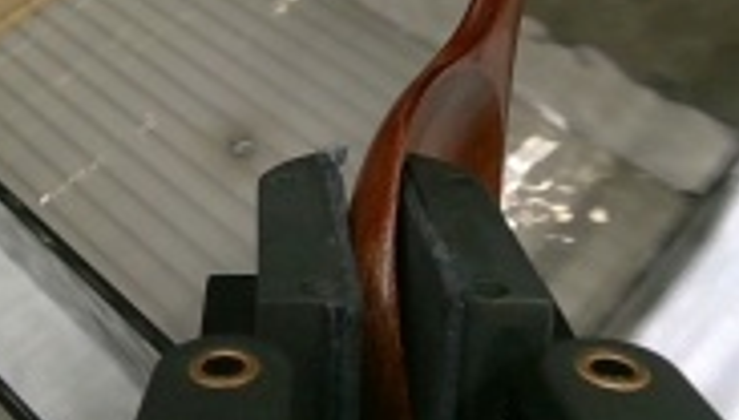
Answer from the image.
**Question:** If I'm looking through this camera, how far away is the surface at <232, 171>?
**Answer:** 27.9 cm.

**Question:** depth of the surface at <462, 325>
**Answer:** 7.9 cm.

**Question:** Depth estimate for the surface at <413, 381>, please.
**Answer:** 8.9 cm.

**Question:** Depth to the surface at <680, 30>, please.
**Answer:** 23.1 cm.

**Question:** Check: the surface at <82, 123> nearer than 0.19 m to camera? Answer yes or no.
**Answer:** No.

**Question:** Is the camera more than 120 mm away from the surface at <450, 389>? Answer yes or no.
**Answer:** No.

